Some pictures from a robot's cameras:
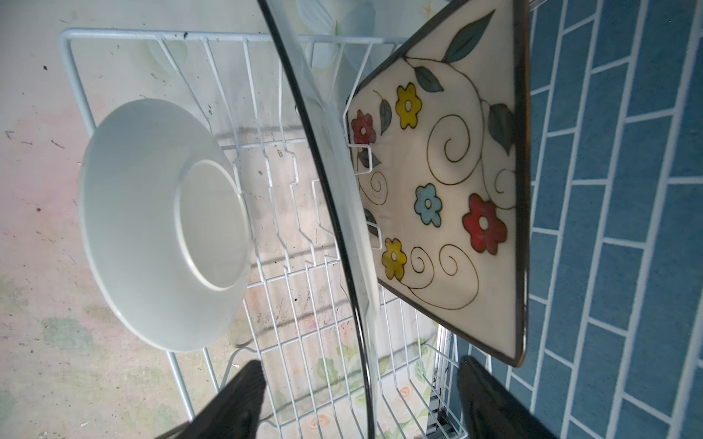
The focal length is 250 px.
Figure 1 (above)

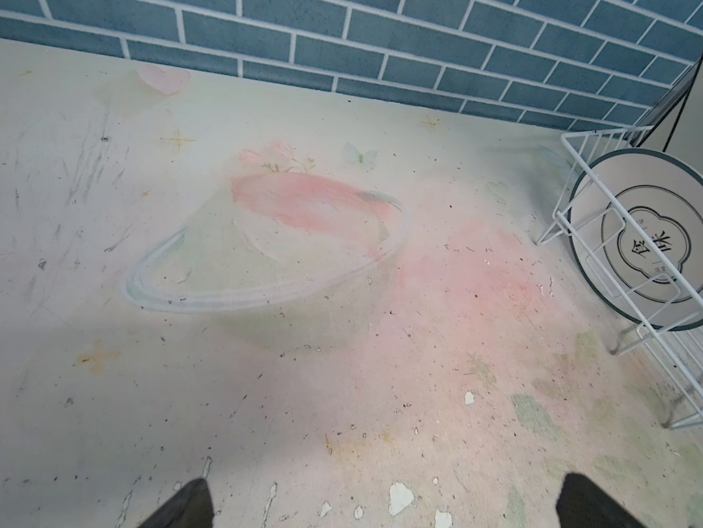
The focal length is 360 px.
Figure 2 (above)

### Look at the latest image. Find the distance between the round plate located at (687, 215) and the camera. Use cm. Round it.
Looking through the camera, the round plate located at (687, 215) is about 32 centimeters away.

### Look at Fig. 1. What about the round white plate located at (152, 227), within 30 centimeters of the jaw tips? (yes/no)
yes

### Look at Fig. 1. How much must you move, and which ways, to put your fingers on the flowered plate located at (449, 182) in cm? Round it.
To land the fingertips on the flowered plate located at (449, 182), translate the gripper 7 centimeters right, 3 centimeters up and 12 centimeters forward.

